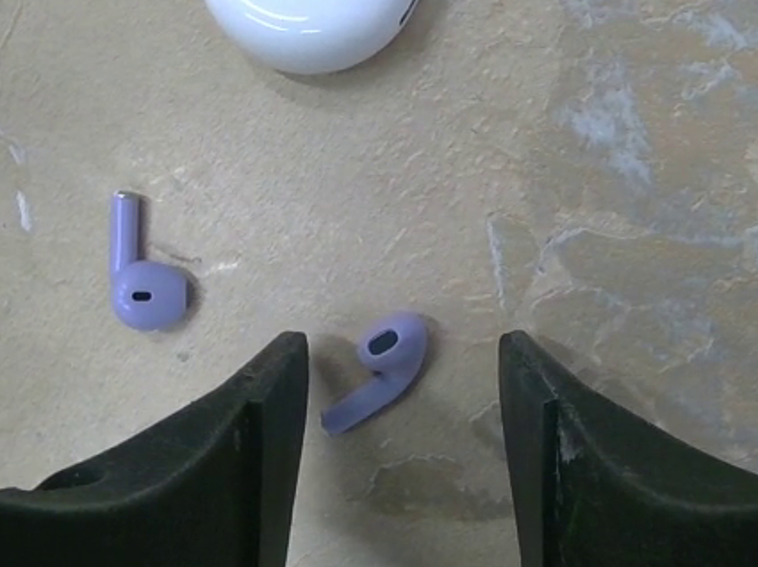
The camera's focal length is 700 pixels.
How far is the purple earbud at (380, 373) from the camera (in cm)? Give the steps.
Actual span: about 2.8 cm
Opposite edges: (353, 427), (411, 315)
Span in the image = sqrt((411 - 353)^2 + (427 - 315)^2) = 126 px
Distance = focal length * actual span / span in the image = 700 * 2.8 / 126 = 15.6 cm
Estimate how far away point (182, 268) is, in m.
0.163
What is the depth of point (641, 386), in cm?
15.0
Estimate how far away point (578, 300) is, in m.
0.152
